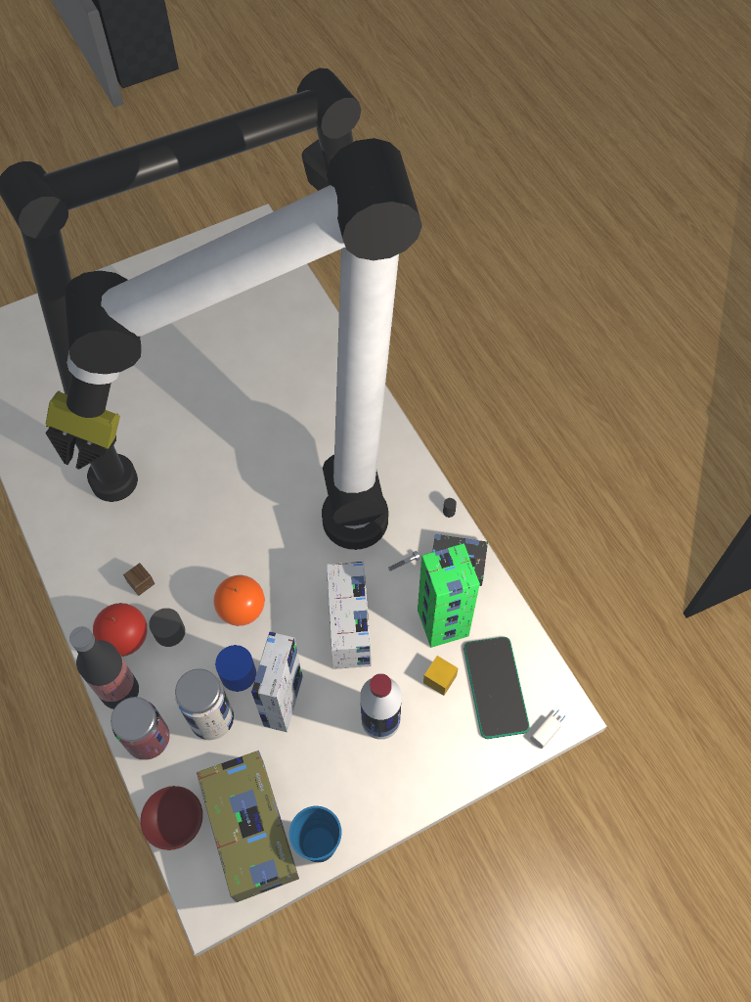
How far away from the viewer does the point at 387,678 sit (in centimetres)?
139.8

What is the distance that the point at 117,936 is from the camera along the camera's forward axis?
1.972 metres

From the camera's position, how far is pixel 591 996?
1918 millimetres

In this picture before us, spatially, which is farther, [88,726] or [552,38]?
[552,38]

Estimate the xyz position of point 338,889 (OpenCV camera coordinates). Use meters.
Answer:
(-0.072, 0.765, 2.010)

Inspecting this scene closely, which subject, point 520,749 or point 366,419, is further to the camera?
point 520,749

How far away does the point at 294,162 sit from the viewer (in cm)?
295.1

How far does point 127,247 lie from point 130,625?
156.7 centimetres

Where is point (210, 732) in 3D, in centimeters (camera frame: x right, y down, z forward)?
(-24.1, 33.8, 149.4)

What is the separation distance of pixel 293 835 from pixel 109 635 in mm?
410

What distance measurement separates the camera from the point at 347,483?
153.6 cm

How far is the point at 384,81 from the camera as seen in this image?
3111 mm

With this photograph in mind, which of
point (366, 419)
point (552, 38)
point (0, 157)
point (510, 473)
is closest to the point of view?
point (366, 419)

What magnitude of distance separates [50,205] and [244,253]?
257 mm

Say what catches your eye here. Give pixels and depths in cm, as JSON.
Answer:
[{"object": "charger", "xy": [546, 731], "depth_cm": 151.2}, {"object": "cylinder", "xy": [167, 627], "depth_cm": 157.7}]

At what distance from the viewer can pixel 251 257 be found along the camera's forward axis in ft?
3.635

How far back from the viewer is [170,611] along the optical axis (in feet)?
5.217

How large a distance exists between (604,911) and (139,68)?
2.629 m
